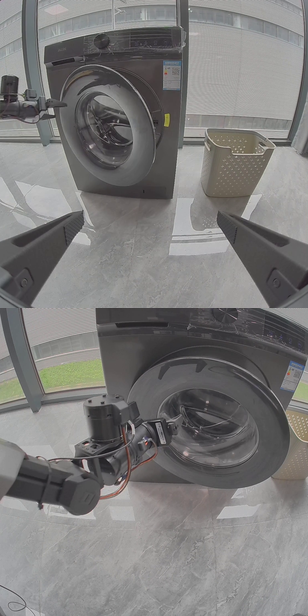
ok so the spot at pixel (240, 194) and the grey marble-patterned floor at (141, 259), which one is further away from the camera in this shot The spot at pixel (240, 194)
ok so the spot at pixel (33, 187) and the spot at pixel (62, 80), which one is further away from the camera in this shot The spot at pixel (33, 187)
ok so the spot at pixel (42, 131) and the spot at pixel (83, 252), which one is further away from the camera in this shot The spot at pixel (42, 131)
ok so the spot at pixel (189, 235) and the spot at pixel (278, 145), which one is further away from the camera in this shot The spot at pixel (278, 145)
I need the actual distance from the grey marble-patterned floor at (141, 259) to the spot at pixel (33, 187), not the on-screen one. 0.879 m
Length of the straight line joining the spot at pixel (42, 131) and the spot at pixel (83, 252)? 1.367 m
